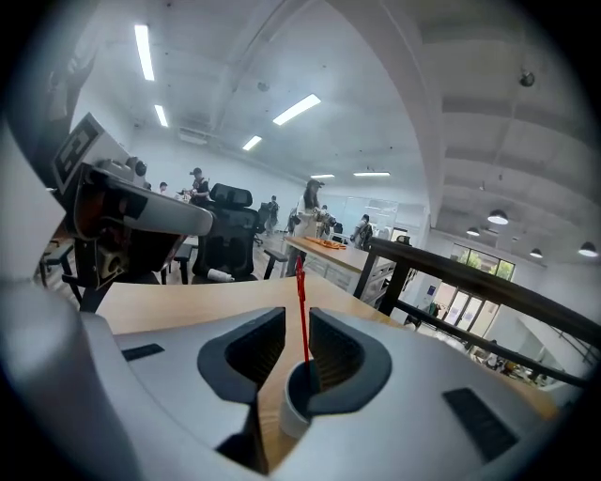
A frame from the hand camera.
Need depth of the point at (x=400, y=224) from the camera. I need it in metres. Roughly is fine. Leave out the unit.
4.53

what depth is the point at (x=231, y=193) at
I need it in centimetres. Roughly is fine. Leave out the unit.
114

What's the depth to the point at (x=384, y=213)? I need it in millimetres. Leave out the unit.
4926

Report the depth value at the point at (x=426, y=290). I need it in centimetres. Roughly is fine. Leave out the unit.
540

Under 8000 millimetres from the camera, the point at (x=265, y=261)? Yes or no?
Yes.

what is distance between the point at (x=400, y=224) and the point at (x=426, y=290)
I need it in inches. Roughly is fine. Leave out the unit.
165

